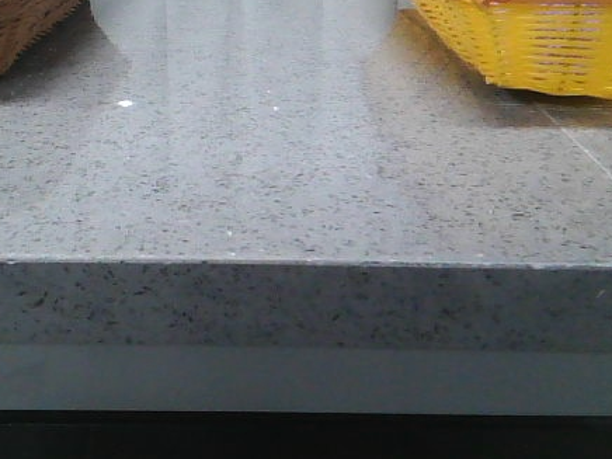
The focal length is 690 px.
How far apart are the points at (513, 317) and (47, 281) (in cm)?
17.3
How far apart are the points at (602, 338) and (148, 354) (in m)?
0.179
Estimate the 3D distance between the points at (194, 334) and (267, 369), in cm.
4.8
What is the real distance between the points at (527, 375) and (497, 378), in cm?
1.2
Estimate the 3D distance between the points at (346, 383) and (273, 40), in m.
0.622
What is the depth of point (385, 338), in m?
0.262
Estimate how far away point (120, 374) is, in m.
0.295
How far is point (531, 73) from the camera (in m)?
0.361
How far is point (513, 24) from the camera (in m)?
0.339
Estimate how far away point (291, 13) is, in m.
0.866
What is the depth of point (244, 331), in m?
0.262
